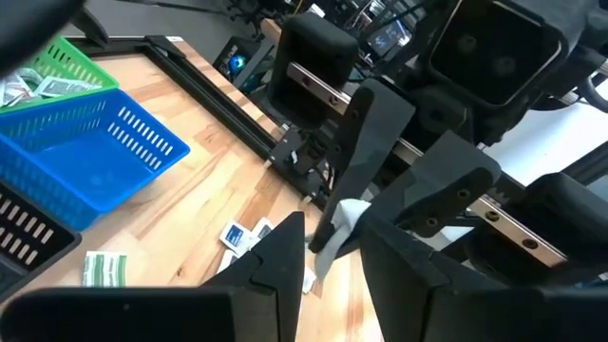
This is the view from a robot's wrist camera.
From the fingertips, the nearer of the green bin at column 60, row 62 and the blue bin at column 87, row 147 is the blue bin.
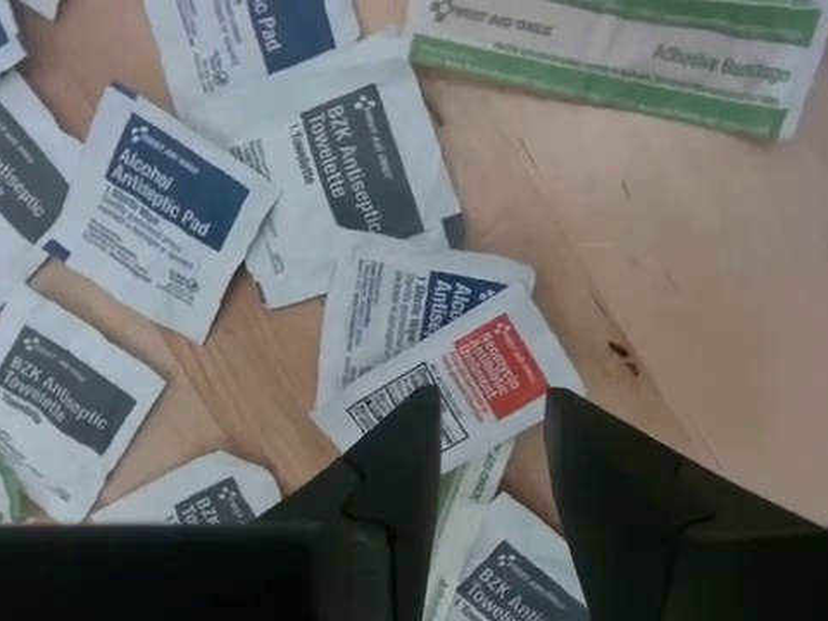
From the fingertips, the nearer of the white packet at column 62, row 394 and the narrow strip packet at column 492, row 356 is the narrow strip packet.
